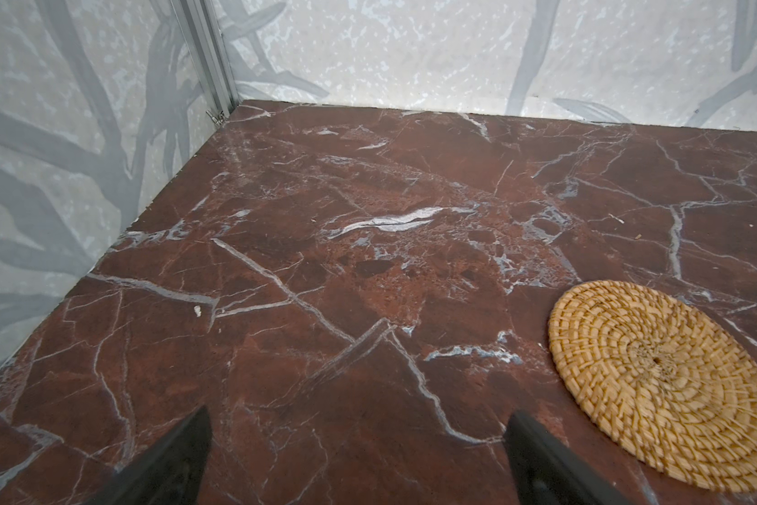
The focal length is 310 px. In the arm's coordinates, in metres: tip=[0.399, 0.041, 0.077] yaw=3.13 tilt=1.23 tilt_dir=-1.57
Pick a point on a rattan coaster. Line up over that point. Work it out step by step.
Rattan coaster: at (668, 383)
Going straight down, the gripper lands at: (359, 478)
Offset right in the image ~ 0.165 m
Offset up in the image ~ 0.036 m
Image right, in the arm's axes = (cos(yaw), sin(yaw)) = (cos(3.13), sin(3.13)) = (-1.000, 0.012)
Image up, in the arm's axes = (-sin(yaw), cos(yaw)) = (-0.012, -1.000)
Move = offset right * image right + offset up * image up = 0.165 * (-1.000, 0.012) + 0.036 * (-0.012, -1.000) = (-0.165, -0.034) m
Goal = tip + move = (0.399, 0.041) + (-0.165, -0.034) = (0.234, 0.007) m
Length of the move = sqrt((-0.165)**2 + (-0.034)**2) = 0.168 m
Lined up before the move (within 0.02 m)? 0.168 >= 0.02, so no
